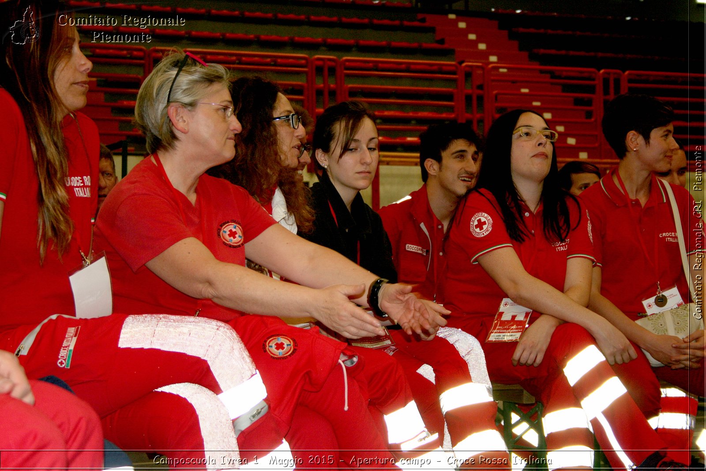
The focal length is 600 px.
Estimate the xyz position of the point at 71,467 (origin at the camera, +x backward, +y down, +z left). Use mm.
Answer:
(-1178, 458, 557)

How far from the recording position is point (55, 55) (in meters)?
1.65

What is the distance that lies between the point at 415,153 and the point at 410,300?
189 inches

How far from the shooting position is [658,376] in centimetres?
274

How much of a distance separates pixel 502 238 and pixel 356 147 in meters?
0.87

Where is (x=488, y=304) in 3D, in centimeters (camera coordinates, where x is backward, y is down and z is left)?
(-261, 30, -60)

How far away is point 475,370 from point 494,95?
5812 mm

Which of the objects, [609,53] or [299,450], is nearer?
[299,450]

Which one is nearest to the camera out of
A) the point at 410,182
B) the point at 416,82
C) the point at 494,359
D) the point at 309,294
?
the point at 309,294

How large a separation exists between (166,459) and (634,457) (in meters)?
1.56

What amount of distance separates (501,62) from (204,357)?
362 inches

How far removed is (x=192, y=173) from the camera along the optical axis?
6.34 feet

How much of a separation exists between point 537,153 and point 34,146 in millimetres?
2046

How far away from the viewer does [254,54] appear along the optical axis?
6414mm

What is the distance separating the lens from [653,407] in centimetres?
257

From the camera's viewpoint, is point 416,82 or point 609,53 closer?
point 416,82

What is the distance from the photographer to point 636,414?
2.08m

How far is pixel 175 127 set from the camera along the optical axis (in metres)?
1.90

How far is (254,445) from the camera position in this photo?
1.46 m

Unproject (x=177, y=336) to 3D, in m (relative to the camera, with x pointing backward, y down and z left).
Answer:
(-1.42, 0.24, 0.42)

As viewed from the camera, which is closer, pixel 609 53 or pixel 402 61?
pixel 402 61

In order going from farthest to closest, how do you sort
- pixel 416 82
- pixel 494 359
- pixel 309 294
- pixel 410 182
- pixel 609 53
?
pixel 609 53, pixel 416 82, pixel 410 182, pixel 494 359, pixel 309 294

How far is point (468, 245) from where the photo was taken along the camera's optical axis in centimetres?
260
